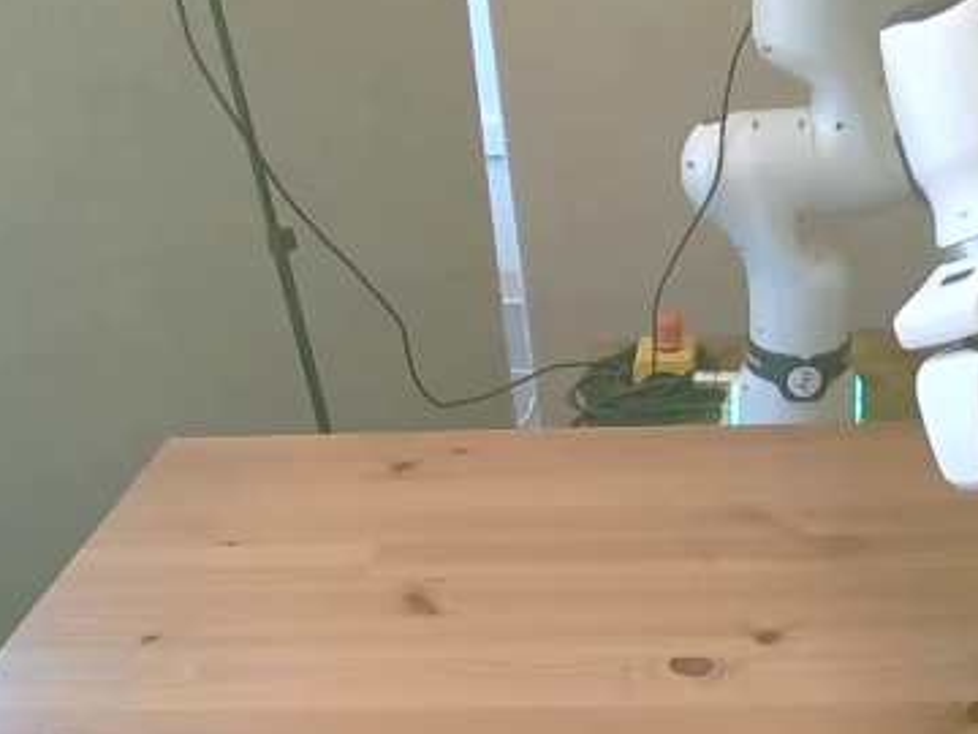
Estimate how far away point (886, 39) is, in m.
0.577
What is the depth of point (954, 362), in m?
0.557
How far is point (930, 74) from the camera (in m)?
0.555
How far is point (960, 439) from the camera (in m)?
0.562
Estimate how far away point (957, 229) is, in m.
0.579
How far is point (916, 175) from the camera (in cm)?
59.0
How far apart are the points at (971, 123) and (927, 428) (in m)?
0.158
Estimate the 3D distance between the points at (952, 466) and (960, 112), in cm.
18.2
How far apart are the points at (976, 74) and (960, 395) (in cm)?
16.2
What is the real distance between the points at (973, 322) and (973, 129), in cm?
10.2
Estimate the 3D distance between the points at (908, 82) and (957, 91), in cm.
2.8
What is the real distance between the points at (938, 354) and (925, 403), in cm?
2.7
